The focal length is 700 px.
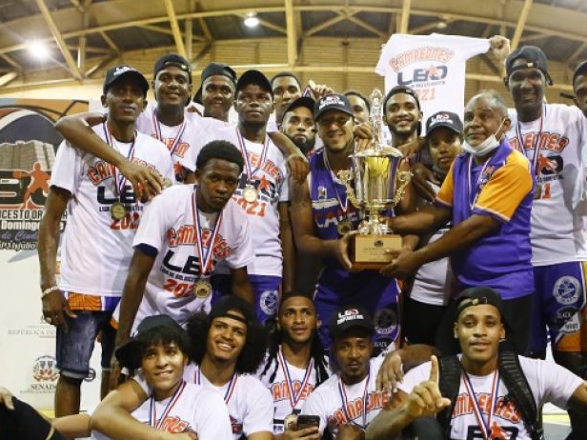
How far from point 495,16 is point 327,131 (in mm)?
9571

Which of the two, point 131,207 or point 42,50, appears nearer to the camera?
point 131,207

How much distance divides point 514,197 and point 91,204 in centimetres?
207

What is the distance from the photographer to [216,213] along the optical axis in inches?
137

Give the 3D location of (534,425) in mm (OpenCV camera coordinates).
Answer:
(1048, 897, 2955)

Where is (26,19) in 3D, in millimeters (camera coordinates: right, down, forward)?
(-4696, -3543, 12761)

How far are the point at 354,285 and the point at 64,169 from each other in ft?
5.22

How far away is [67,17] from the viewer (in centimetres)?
1279

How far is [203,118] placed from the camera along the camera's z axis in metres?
4.13

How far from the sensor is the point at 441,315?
3.60 m

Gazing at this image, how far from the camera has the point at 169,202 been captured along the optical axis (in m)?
3.39

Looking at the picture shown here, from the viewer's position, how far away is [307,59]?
14.5 m

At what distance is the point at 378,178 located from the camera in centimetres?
348

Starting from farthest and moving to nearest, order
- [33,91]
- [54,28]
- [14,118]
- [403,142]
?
[33,91] > [54,28] > [14,118] > [403,142]

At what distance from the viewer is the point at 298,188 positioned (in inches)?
148

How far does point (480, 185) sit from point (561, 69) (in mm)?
12755

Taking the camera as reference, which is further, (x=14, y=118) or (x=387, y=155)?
(x=14, y=118)

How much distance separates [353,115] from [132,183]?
1.25 metres

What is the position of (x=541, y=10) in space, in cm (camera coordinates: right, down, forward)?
(445, -376, 1215)

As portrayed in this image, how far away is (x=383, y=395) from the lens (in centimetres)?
328

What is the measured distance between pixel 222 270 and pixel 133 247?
0.55 metres

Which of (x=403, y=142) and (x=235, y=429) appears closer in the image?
(x=235, y=429)

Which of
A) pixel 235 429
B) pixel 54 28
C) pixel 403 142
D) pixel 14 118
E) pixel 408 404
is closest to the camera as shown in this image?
pixel 408 404
